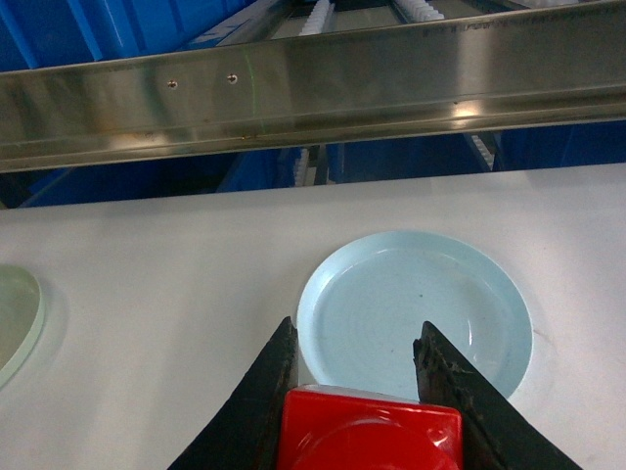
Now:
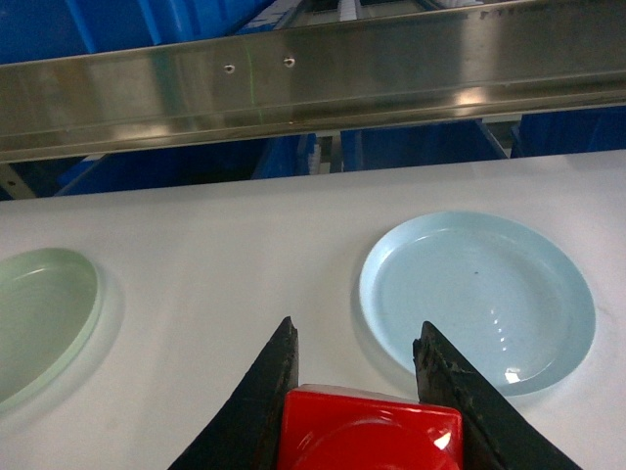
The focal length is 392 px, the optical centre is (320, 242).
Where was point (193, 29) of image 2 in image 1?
[137, 45]
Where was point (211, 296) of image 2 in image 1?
[154, 315]
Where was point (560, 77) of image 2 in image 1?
[509, 97]
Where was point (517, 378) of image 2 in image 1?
hidden
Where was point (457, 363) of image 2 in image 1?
on the gripper
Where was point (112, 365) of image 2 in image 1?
[45, 387]
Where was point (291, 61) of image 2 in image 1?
[235, 78]
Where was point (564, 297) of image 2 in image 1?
[506, 322]
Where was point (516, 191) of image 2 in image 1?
[472, 210]
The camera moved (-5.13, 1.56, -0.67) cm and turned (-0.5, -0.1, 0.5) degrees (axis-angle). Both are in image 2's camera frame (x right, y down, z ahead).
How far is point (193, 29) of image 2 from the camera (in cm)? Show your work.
Same point in image 1: (137, 45)
Lens distortion: small
Without the rotation = (137, 45) rotated by (0.5, 0.1, -0.5) degrees = (135, 42)
Shift in x = 135 − 193 = -58 px
Pixels from centre = 135 − 320 = -185 px
Depth = (focal length × move right − pixels from centre × move ahead) / shift = (392 × (-5.13) − (-185) × (-0.67)) / (-58) = (-2010.96 − 123.95) / (-58) = -2134.91 / (-58) = 36.8 cm
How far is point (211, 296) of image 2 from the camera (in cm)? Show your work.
Same point in image 1: (154, 315)
Lens distortion: small
Without the rotation = (154, 315) rotated by (0.5, 0.1, -0.5) degrees = (156, 313)
Shift in x = 156 − 211 = -55 px
Pixels from centre = 156 − 320 = -164 px
Depth = (focal length × move right − pixels from centre × move ahead) / shift = (392 × (-5.13) − (-164) × (-0.67)) / (-55) = (-2010.96 − 109.88) / (-55) = -2120.84 / (-55) = 38.6 cm
